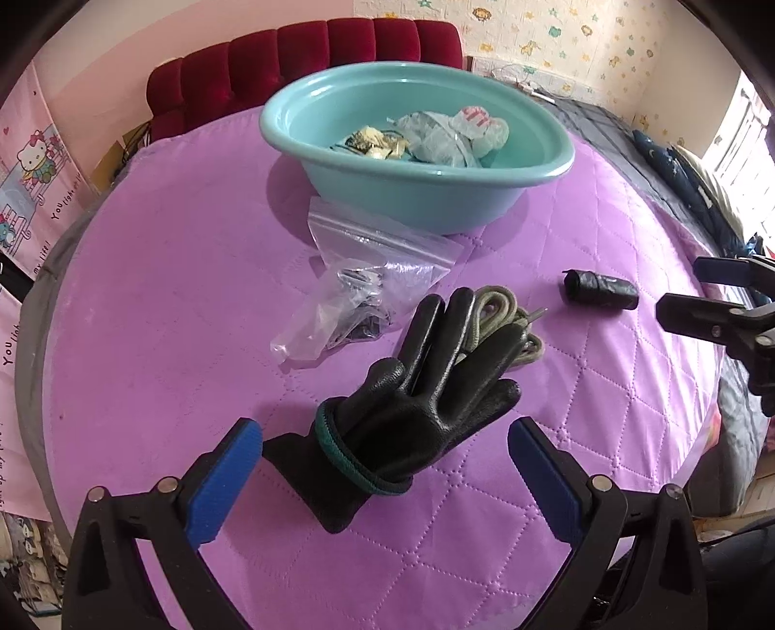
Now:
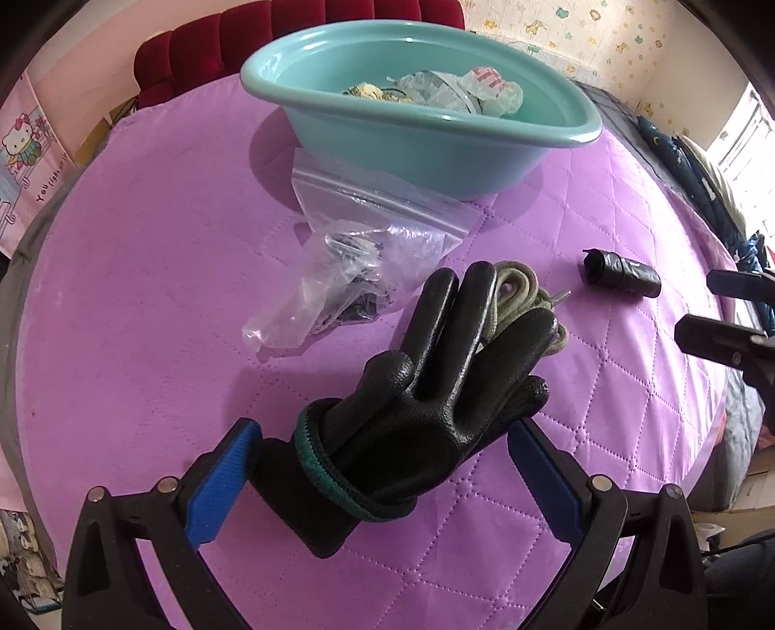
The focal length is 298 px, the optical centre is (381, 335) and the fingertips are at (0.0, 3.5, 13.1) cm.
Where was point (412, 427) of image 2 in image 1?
[404, 417]
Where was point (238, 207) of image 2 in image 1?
[260, 241]
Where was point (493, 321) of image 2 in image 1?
[475, 336]
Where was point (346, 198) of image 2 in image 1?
[352, 239]
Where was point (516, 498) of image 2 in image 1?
[502, 490]
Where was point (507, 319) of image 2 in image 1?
[487, 334]
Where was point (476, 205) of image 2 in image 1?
[465, 236]
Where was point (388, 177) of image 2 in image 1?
[387, 220]
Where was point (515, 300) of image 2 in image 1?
[495, 318]
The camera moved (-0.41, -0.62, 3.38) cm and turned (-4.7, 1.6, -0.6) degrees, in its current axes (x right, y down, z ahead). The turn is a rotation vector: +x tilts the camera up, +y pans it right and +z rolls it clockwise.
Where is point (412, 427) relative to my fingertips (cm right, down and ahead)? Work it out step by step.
Match in image 1: (404, 417)
Lens distortion: small
Corrected for the turn = (404, 417) rotated by (4.7, -1.6, 0.6) degrees = (395, 391)
Parallax in y = 391 - 427 = -36 px
Pixels from centre = 391 - 335 = 56 px
Depth = (focal length · move down - pixels from centre · move ahead) / parallax = (298 · (-0.62) - 56 · 3.38) / (-36) = (-184.76 - 189.28) / (-36) = -374.04 / (-36) = 10.4 cm
Right of the camera = (x - centre x) · depth / focal length = (412 - 381) · 10.4 / 298 = 1.1 cm
Down from the camera = (y - centre y) · depth / focal length = (427 - 335) · 10.4 / 298 = 3.2 cm
Offset = (right, down, depth) - fingertips = (1.1, 3.2, 10.4) - (0.0, 3.5, 13.1) = (1.1, -0.3, -2.7) cm
Is that point where the fingertips would close? maybe
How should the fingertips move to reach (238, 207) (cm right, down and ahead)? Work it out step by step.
Match in image 1: (260, 241)
Lens distortion: too large to triangulate
Depth ≈ 18.8 cm
Right of the camera ≈ -10.6 cm
Down from the camera ≈ -9.5 cm
Offset = (right, down, depth) - fingertips = (-10.6, -9.5, 18.8) - (0.0, 3.5, 13.1) = (-10.6, -13.0, 5.7) cm
Is that point where the fingertips would close? no
